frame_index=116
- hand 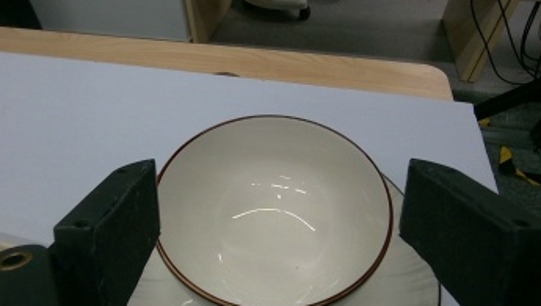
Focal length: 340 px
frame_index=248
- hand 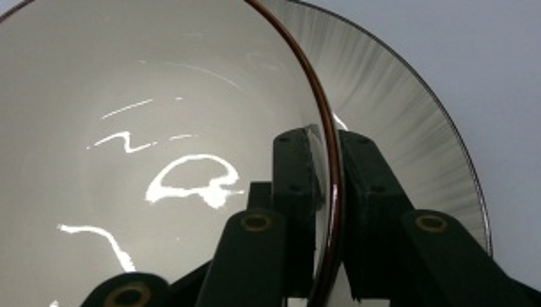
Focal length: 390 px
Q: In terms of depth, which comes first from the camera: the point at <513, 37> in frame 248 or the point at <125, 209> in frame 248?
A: the point at <125, 209> in frame 248
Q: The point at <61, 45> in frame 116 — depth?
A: 450 millimetres
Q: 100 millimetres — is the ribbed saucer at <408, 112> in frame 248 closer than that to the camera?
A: no
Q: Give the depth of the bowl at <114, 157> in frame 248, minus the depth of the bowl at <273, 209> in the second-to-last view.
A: -106 millimetres
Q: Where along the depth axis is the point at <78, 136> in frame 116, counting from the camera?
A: 296 millimetres
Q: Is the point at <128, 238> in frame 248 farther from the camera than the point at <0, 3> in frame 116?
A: no
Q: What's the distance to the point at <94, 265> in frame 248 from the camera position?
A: 120 millimetres
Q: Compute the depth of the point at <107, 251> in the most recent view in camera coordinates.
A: 121 millimetres
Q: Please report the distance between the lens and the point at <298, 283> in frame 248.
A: 71 millimetres
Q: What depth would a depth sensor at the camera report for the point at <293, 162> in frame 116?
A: 211 millimetres
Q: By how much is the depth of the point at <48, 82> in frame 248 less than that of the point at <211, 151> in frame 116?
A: 94 millimetres
